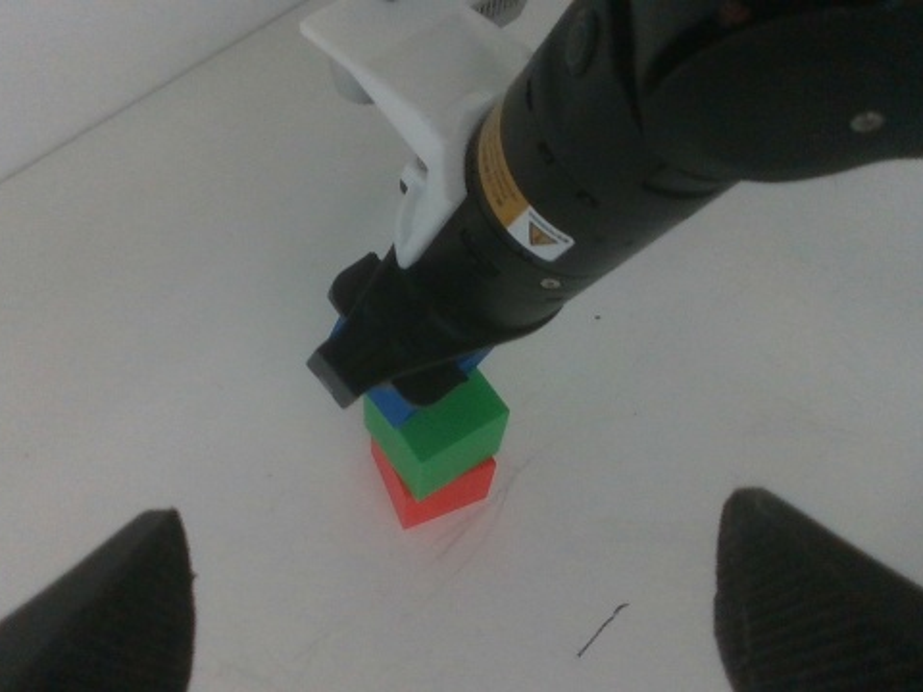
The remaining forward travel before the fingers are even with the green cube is 26.0 cm.
